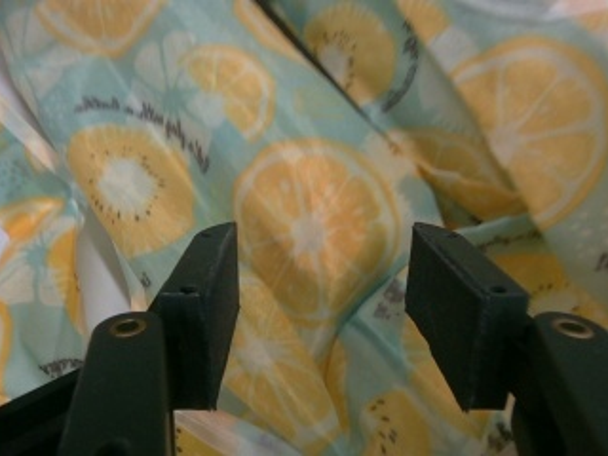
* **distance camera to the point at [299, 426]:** 110 millimetres
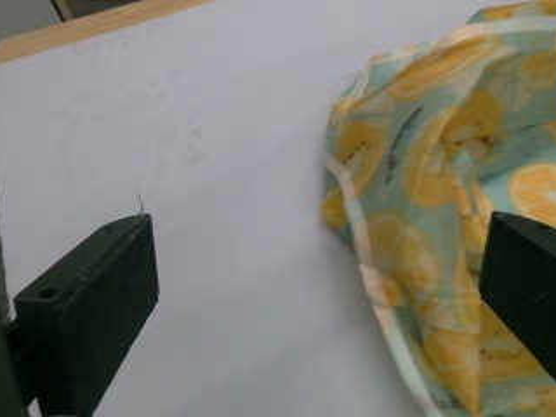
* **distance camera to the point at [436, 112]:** 151 millimetres
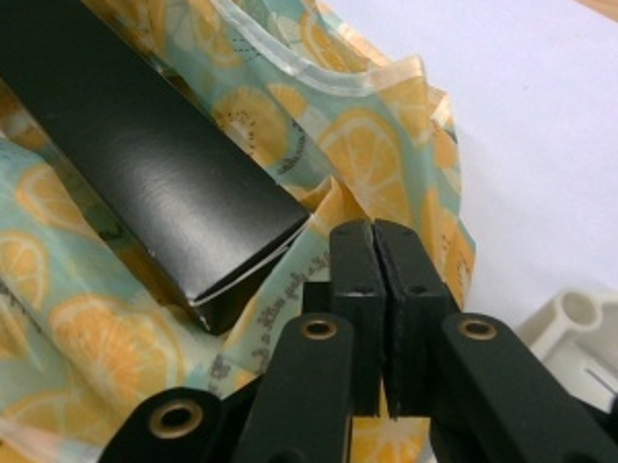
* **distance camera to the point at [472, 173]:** 229 millimetres
